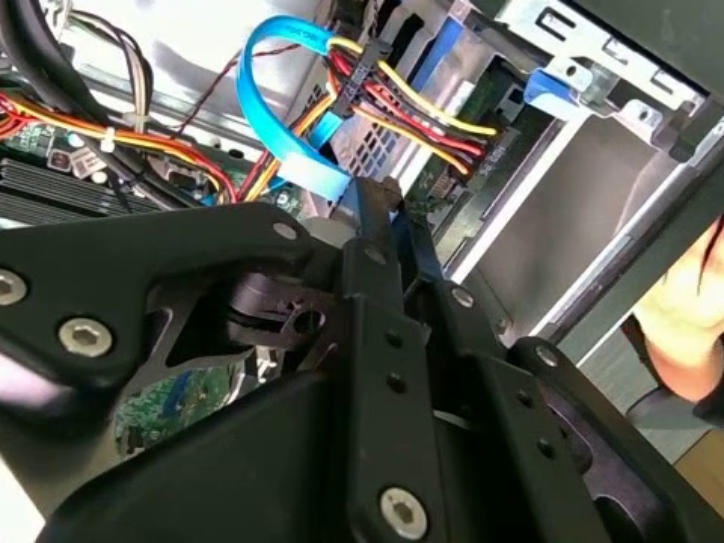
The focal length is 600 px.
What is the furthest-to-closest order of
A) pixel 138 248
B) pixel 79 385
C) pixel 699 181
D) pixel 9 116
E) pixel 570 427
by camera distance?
pixel 9 116
pixel 699 181
pixel 570 427
pixel 138 248
pixel 79 385

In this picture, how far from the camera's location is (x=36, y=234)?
0.079 metres

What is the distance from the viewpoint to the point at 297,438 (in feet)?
0.251

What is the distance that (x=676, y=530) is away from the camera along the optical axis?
0.089 metres

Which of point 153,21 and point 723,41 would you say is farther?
point 153,21

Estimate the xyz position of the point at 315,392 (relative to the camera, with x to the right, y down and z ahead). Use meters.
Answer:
(-0.007, 0.017, 0.085)

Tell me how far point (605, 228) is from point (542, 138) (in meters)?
0.064

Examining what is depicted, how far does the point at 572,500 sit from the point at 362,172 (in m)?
0.171

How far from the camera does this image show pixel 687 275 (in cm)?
43.9

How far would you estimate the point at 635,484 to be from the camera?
9.7cm

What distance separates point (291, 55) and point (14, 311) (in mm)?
268

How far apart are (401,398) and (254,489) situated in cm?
2.4

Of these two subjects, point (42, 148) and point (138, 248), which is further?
point (42, 148)

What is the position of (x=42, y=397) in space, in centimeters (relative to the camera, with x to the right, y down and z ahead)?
(-3.6, 1.4, 6.6)

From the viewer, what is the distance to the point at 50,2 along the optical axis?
216 mm

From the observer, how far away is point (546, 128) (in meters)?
0.199

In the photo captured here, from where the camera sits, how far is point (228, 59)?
30.7 centimetres

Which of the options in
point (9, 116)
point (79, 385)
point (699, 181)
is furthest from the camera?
point (9, 116)

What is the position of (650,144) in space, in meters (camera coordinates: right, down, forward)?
(0.099, -0.044, 0.207)

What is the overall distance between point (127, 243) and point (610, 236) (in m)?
0.205

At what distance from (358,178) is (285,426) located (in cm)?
9.1

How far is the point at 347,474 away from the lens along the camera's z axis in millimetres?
67
